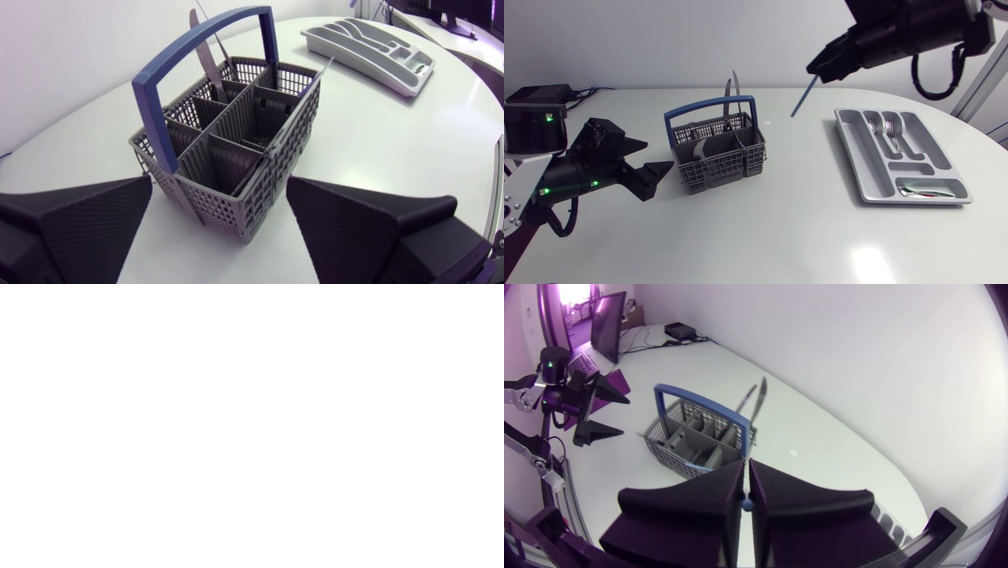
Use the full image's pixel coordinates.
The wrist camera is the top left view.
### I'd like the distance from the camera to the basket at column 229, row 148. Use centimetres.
About 23.0 centimetres from the camera.

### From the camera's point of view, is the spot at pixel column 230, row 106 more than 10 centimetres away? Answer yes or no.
yes

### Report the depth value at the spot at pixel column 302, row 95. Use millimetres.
The camera is 267 millimetres from the spot at pixel column 302, row 95.

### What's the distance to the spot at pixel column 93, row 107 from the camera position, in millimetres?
The depth is 507 millimetres.

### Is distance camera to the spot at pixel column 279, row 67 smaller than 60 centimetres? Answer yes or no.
yes

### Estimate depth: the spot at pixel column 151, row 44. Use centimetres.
The camera is 58.5 centimetres from the spot at pixel column 151, row 44.

